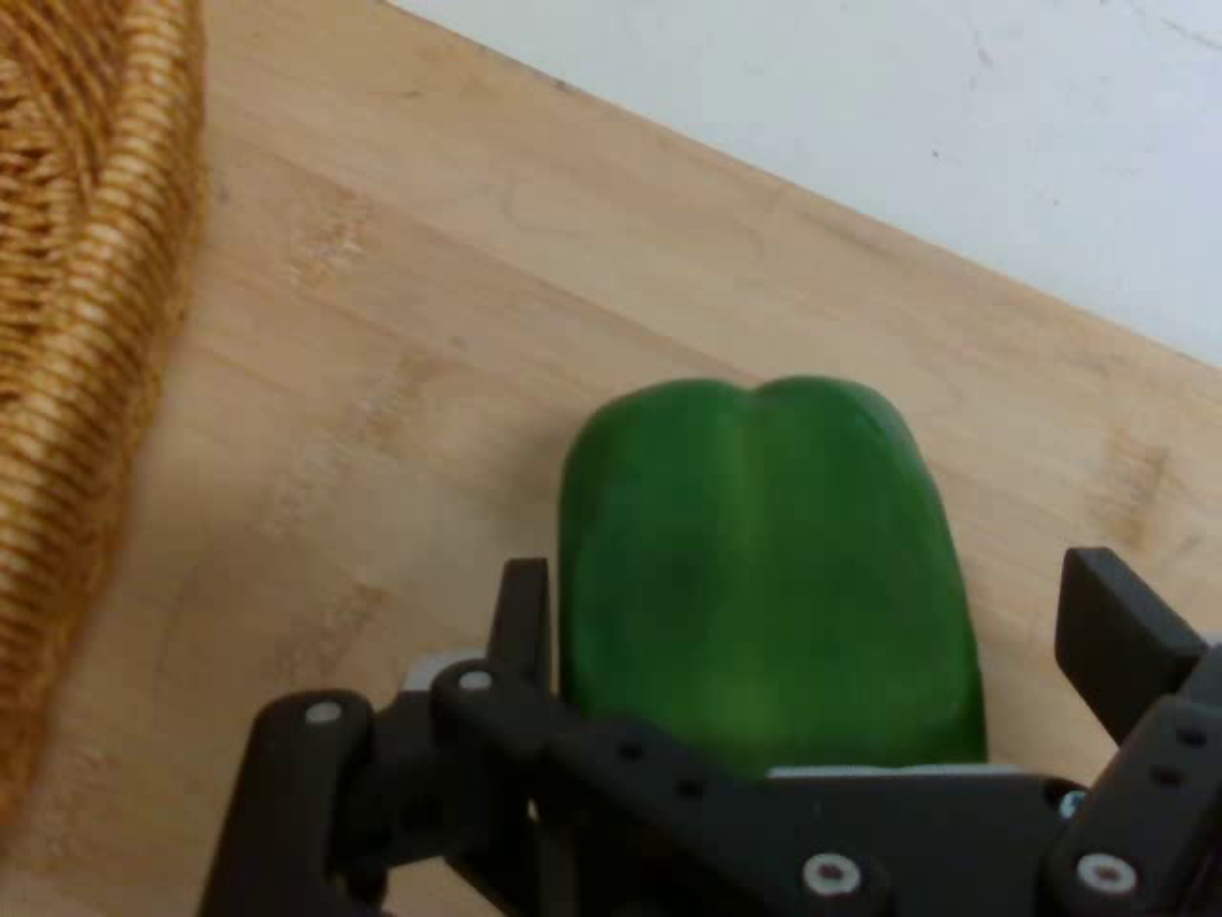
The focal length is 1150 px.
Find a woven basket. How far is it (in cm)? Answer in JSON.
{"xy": [88, 344], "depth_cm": 15.6}
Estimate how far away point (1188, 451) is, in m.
0.234
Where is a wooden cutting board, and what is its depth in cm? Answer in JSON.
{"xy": [382, 384], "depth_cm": 23.5}
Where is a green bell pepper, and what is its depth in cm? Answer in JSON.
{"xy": [764, 572], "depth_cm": 17.1}
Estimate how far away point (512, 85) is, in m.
0.258
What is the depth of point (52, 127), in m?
0.245
